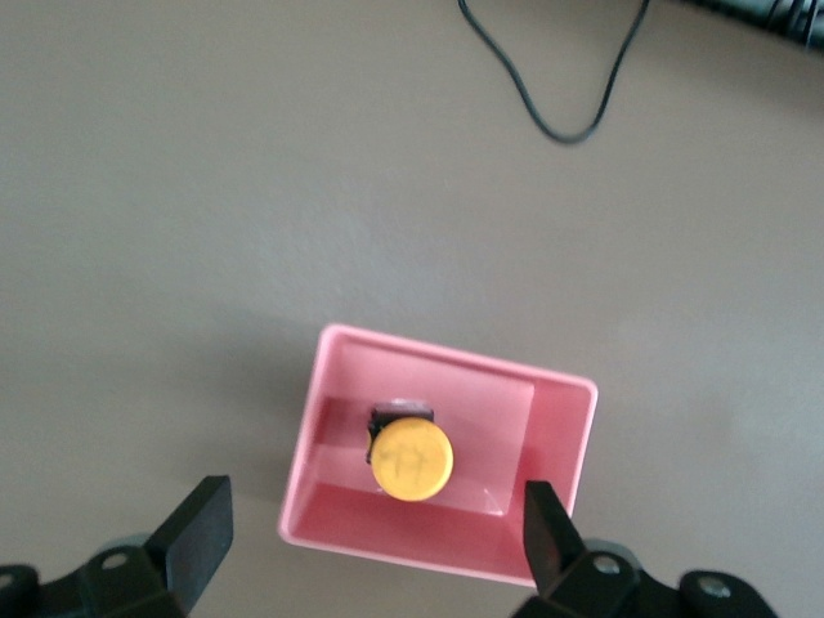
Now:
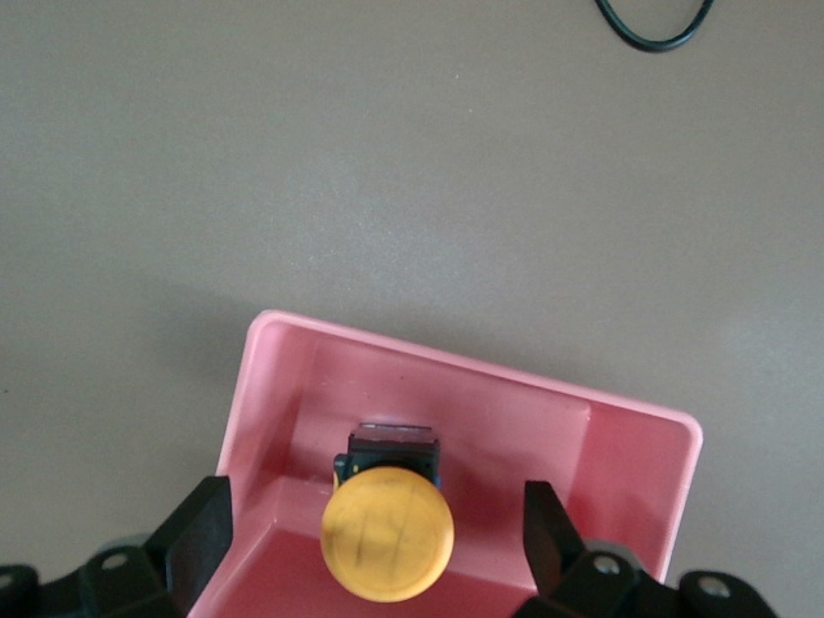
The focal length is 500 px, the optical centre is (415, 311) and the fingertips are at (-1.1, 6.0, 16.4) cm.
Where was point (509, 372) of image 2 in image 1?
[481, 358]
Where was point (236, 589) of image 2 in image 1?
[301, 516]
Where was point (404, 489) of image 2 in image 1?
[422, 429]
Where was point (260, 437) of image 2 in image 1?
[315, 415]
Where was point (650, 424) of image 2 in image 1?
[569, 390]
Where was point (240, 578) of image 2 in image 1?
[302, 510]
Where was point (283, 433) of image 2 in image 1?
[325, 412]
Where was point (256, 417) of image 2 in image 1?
[316, 400]
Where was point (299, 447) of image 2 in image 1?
[332, 424]
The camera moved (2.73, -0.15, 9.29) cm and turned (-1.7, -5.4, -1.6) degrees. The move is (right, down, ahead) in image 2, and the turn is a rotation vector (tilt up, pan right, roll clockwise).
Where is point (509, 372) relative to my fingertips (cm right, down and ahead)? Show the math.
In image 1: (481, 358)
Lens distortion: small
With the camera's turn undone = (481, 358) rotated by (1.7, 5.4, 1.6) degrees = (528, 346)
Parallax in y = 346 − 372 = -26 px
Pixels from centre = 346 − 311 = 35 px
Depth = (focal length × move down − pixels from centre × move ahead) / parallax = (500 × (-0.15) − 35 × 9.29) / (-26) = (-75 − 325.15) / (-26) = -400.15 / (-26) = 15.4 cm
Right of the camera = (x − centre x) × depth / focal length = (509 − 415) × 15.4 / 500 = 2.9 cm
Down from the camera = (y − centre y) × depth / focal length = (372 − 311) × 15.4 / 500 = 1.9 cm
Offset = (right, down, depth) − fingertips = (2.9, 1.9, 15.4) − (-1.1, 6.0, 16.4) = (4.0, -4.1, -1.0) cm
Would the fingertips close on that exact spot? no
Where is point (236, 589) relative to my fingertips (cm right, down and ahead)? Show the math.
In image 1: (301, 516)
Lens distortion: small
With the camera's turn undone = (301, 516) rotated by (1.7, 5.4, 1.6) degrees = (345, 493)
Parallax in x = 345 − 236 = 109 px
Pixels from centre = 345 − 415 = -70 px
Depth = (focal length × move right − pixels from centre × move ahead) / parallax = (500 × 2.73 − (-70) × 9.29) / 109 = (1365 − (-650.3)) / 109 = 2015.3 / 109 = 18.5 cm
Right of the camera ≈ -6.7 cm
Down from the camera ≈ 10.5 cm
Offset = (right, down, depth) − fingertips = (-6.7, 10.5, 18.5) − (-1.1, 6.0, 16.4) = (-5.6, 4.5, 2.1) cm
Would the fingertips close on that exact spot? no
